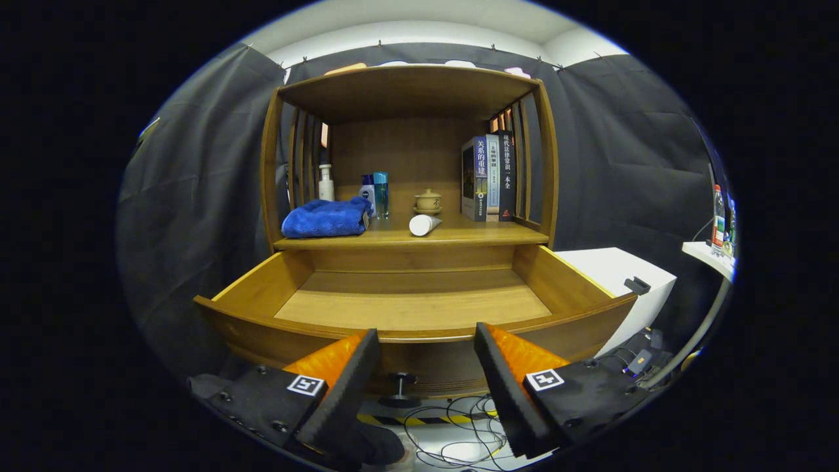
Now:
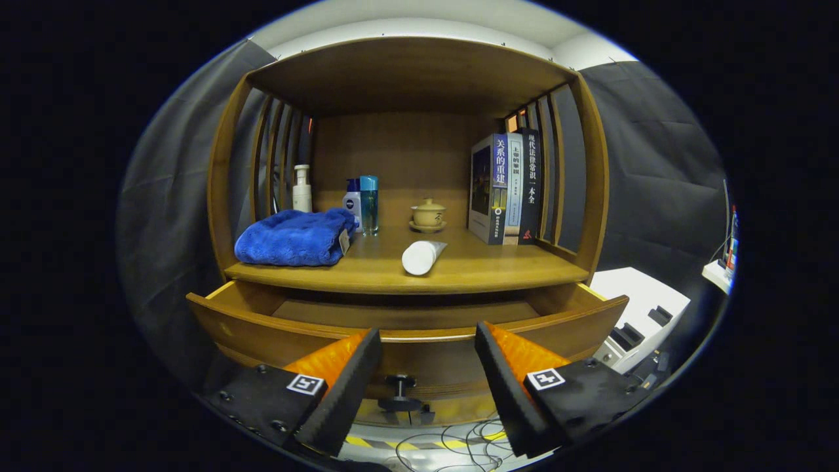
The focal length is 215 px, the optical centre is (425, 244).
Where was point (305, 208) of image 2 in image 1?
[330, 199]
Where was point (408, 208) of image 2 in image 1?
[412, 197]
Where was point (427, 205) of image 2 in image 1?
[426, 193]
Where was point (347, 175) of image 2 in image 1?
[361, 172]
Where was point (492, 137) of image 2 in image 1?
[474, 139]
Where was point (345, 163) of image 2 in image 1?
[359, 162]
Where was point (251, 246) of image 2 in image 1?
[297, 223]
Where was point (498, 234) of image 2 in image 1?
[482, 213]
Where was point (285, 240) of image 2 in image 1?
[325, 218]
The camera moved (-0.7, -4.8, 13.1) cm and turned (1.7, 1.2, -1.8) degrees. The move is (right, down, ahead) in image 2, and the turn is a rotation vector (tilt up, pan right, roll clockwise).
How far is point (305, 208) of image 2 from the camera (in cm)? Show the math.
Same point in image 1: (330, 199)
Lens distortion: too large to triangulate
Estimated depth: about 43.8 cm
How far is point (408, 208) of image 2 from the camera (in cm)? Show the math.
Same point in image 1: (412, 197)
Lens distortion: small
Without the rotation = (412, 197) rotated by (-1.7, -1.2, 1.8) degrees = (409, 203)
Shift in y = 203 - 208 = -5 px, too small to triangulate
Estimated depth: about 57.5 cm
